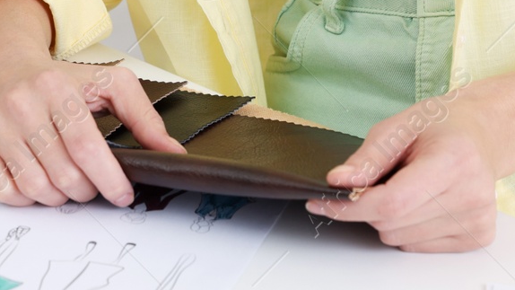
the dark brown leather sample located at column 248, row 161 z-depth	111.6 cm
